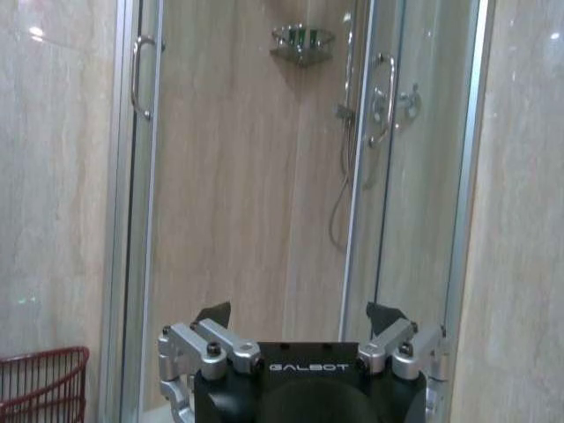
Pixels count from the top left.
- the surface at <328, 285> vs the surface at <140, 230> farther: the surface at <328, 285>
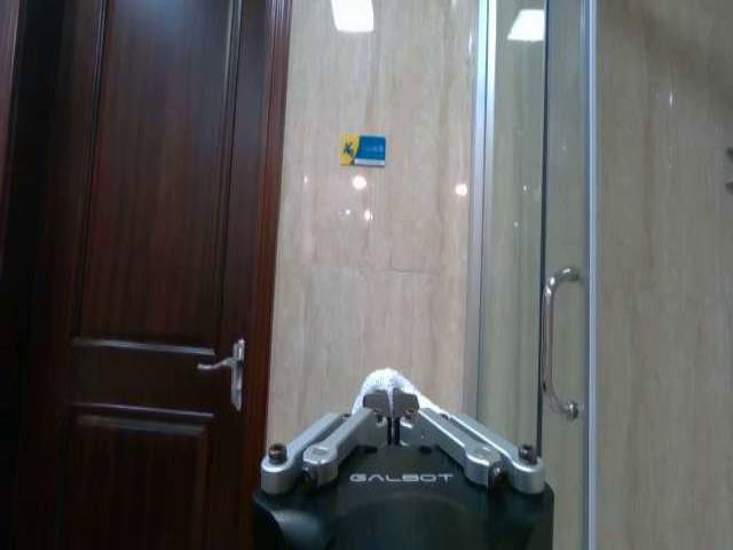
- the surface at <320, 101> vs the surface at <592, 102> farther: the surface at <320, 101>
